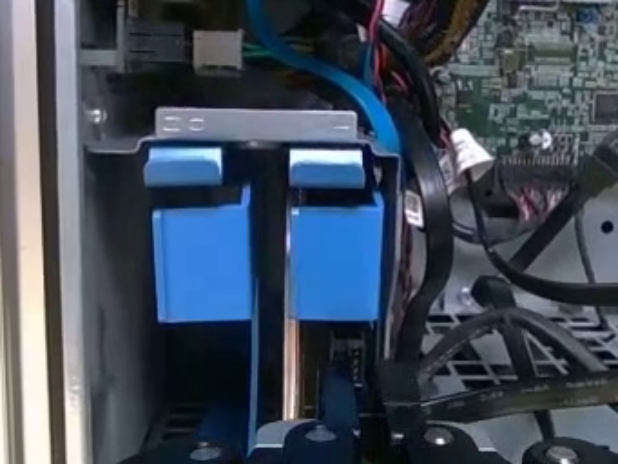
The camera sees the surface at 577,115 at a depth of 29.0cm.
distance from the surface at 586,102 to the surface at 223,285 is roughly 19.5cm
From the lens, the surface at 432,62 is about 22.9cm away.
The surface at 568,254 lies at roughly 31.5cm from the camera.
